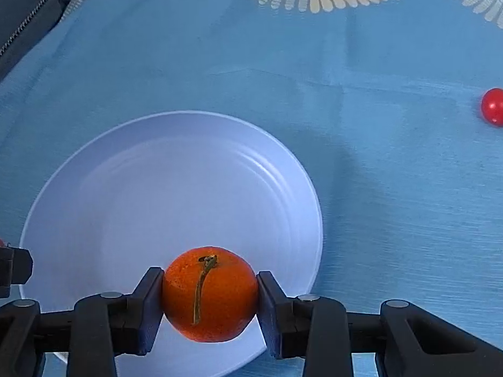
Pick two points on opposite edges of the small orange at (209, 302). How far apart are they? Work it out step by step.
Real span: about 3.2 cm
Opposite edges: (209, 247), (209, 341)
Span in pixels = 341 - 247 = 94 px
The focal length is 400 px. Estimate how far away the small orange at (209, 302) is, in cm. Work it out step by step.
Distance from the camera = focal length * real span / span in pixels = 400 * 3.2 / 94 = 13.6 cm
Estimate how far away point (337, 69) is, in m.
0.33
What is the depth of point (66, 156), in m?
0.33
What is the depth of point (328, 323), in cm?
8.4
